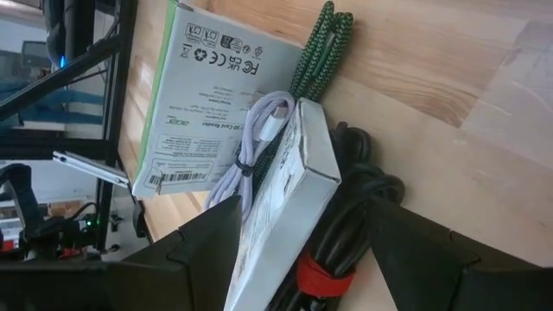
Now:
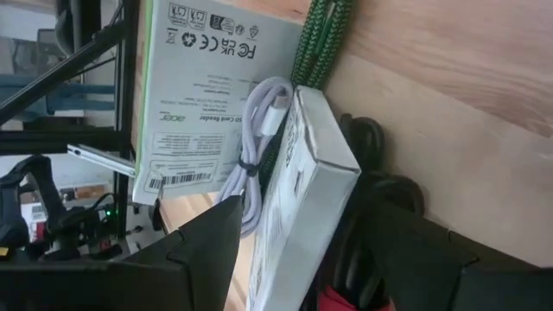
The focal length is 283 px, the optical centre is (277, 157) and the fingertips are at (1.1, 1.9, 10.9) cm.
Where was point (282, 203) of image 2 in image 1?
[272, 198]
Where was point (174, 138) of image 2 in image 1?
[177, 140]
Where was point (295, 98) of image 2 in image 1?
[296, 109]
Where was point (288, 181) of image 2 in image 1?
[280, 181]
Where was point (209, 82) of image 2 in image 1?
[214, 93]
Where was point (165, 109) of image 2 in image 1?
[172, 113]
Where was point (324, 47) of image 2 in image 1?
[323, 68]
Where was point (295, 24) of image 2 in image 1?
[295, 47]
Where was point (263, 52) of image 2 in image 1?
[265, 69]
